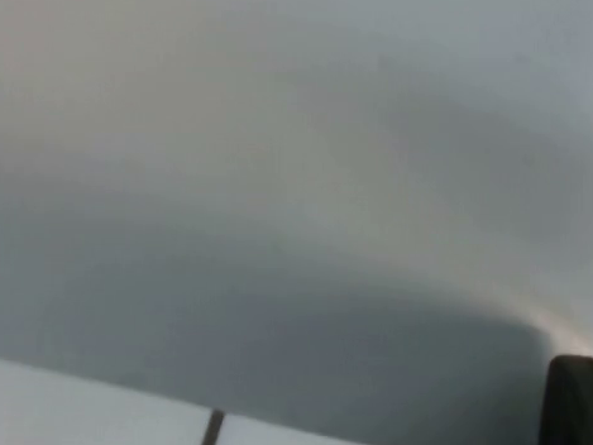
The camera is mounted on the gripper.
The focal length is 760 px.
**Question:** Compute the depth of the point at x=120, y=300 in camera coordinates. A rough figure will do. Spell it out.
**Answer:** Fifteen centimetres

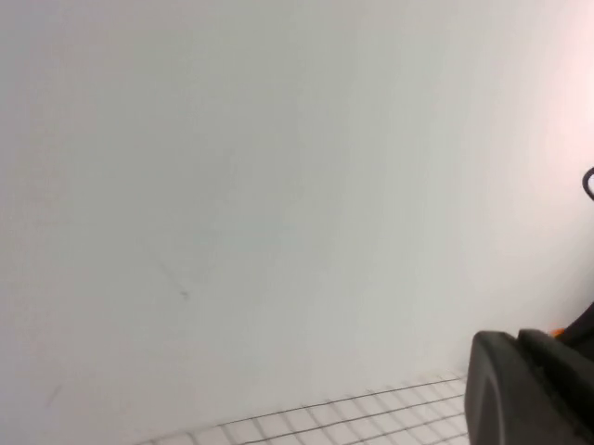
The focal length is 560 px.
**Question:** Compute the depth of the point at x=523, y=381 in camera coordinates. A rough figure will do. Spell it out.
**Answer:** Nine centimetres

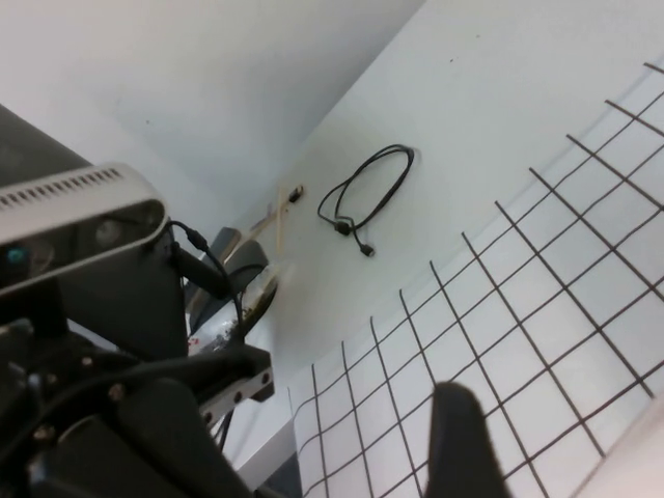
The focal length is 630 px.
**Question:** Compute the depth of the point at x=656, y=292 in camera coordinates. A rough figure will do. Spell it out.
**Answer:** Thirty-eight centimetres

